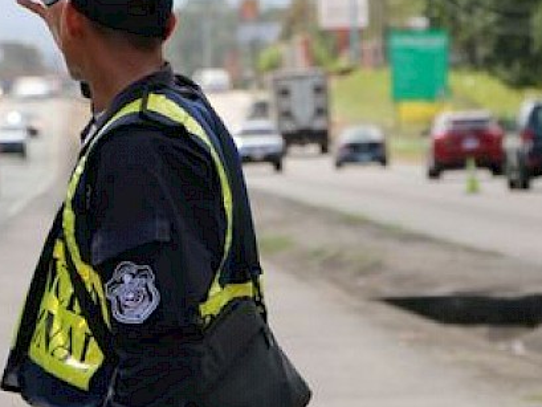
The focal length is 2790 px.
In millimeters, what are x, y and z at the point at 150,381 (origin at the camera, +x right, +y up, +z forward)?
(-196, -288, 4519)

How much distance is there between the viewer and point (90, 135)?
4.83m

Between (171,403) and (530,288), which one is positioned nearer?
(171,403)

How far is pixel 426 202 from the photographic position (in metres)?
49.4

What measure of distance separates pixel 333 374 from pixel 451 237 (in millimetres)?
17565

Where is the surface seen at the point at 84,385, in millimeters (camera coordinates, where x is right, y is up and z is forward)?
(-315, -306, 4688)

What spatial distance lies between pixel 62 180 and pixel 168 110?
74.2m

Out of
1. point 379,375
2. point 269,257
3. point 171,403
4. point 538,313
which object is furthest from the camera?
point 269,257

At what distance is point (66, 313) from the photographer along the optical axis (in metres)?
4.76

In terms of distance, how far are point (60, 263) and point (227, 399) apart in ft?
1.27

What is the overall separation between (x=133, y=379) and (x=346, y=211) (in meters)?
40.4

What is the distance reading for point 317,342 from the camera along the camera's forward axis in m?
19.4

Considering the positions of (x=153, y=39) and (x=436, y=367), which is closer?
(x=153, y=39)

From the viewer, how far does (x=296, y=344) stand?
1930 cm

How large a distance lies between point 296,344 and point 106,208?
1474 centimetres

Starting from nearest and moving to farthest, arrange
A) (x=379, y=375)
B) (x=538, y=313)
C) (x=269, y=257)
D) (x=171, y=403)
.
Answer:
(x=171, y=403) < (x=379, y=375) < (x=538, y=313) < (x=269, y=257)

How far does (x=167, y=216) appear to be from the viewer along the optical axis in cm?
454

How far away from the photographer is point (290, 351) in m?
18.7

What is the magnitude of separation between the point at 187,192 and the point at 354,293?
21.3 meters

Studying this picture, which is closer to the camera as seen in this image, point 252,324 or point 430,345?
point 252,324

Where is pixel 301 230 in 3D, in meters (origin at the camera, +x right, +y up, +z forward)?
(0.41, -0.35, 37.19)

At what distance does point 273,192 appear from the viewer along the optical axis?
55.4m

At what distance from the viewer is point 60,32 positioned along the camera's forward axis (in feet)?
16.0
